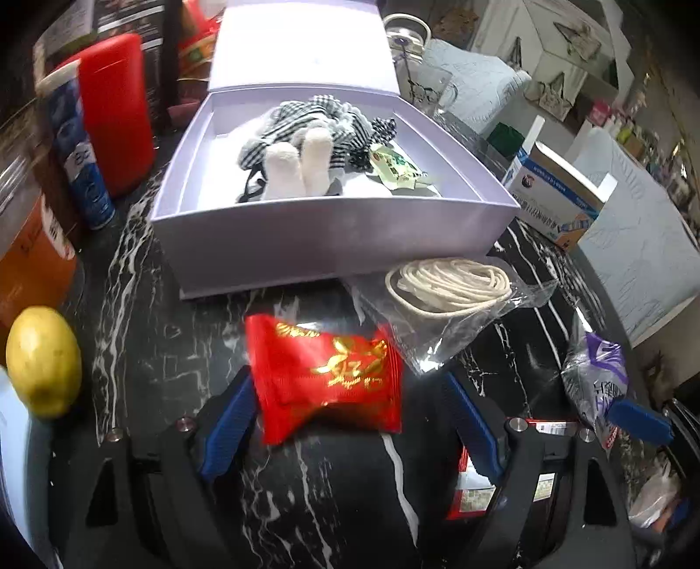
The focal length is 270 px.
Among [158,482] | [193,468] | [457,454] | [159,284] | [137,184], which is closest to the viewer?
[193,468]

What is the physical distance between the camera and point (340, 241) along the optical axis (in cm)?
13.5

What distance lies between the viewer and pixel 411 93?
1.005ft

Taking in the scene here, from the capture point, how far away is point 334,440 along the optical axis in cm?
11.1

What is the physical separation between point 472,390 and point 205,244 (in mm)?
129

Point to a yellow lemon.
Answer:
(43, 361)

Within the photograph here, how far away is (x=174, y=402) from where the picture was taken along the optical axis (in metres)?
0.103

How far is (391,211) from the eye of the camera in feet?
0.419

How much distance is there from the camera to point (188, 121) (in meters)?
0.245

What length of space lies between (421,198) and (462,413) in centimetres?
10.1

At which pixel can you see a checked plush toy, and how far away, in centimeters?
(302, 131), 13.5 centimeters

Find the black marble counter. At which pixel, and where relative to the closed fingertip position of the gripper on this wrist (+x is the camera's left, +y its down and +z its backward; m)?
[333,495], offset (0.007, 0.054, 0.035)

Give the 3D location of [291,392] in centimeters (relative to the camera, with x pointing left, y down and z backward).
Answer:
(2.1, 3.6, -9.4)

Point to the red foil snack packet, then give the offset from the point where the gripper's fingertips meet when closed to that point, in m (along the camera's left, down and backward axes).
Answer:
(326,377), offset (0.008, -0.005, 0.035)

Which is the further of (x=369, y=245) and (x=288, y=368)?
(x=369, y=245)

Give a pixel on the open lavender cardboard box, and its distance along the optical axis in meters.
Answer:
[333,237], 0.131 meters

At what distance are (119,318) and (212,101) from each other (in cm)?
23.2

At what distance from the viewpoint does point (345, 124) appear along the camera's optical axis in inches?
6.52

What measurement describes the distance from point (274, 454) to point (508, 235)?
0.878 feet

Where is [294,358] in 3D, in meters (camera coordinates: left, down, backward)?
(0.021, 0.024, -0.099)

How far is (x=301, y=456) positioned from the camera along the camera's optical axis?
10.4 cm

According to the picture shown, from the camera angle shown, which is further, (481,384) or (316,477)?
(481,384)
